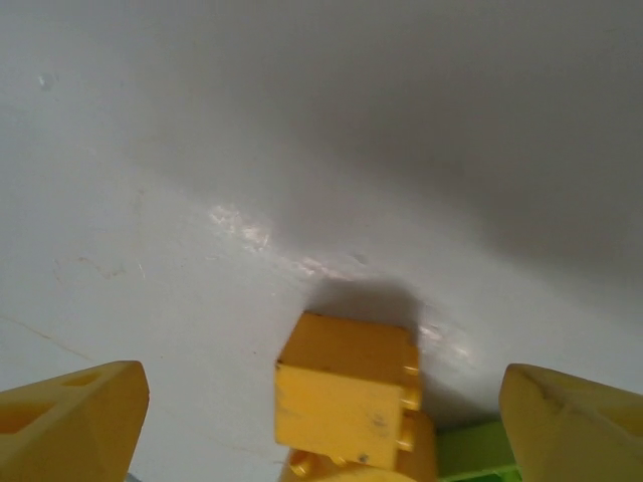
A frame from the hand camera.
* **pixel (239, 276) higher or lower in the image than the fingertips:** Higher.
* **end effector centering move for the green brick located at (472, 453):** 0.05m to the right; 0.05m down.
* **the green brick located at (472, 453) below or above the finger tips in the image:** Below.
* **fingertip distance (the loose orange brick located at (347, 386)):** 0.02m.
